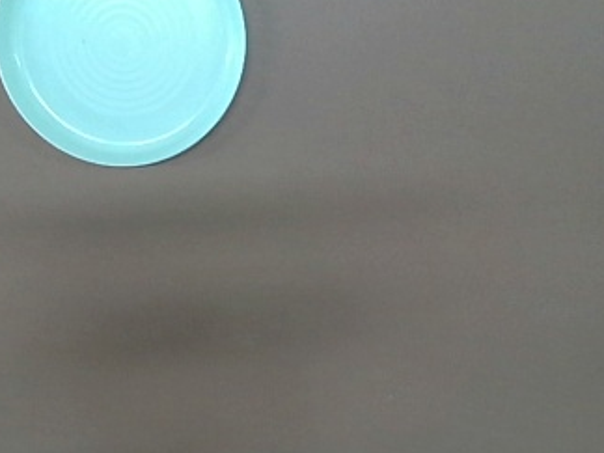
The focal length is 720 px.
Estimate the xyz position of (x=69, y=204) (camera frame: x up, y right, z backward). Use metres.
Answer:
(0.018, -0.185, -0.559)

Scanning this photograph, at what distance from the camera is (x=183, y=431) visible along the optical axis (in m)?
0.619

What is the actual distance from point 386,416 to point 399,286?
12.0cm

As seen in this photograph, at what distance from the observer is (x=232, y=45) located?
537 millimetres

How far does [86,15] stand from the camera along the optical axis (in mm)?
524

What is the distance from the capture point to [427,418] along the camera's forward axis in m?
0.641

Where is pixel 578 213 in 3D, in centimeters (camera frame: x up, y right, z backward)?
(1.0, 22.2, -61.0)

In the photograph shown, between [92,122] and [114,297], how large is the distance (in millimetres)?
145

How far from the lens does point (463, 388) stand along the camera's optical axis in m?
0.638

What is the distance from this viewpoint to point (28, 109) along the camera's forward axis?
1.738 ft

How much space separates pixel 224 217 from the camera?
57.7 cm

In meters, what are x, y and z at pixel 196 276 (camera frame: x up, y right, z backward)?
(-0.041, -0.087, -0.586)

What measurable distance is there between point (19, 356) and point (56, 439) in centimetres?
8.2

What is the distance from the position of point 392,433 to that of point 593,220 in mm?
245

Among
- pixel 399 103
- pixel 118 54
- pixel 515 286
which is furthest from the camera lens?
pixel 515 286

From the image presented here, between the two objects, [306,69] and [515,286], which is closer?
[306,69]

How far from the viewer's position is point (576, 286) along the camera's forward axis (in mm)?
625

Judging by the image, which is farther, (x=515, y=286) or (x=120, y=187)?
(x=515, y=286)

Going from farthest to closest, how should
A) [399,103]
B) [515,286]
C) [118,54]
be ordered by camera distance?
1. [515,286]
2. [399,103]
3. [118,54]

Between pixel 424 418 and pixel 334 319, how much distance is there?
0.403 ft

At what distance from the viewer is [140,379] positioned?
60.3 centimetres

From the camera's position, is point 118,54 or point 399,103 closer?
point 118,54

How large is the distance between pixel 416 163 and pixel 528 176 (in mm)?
91
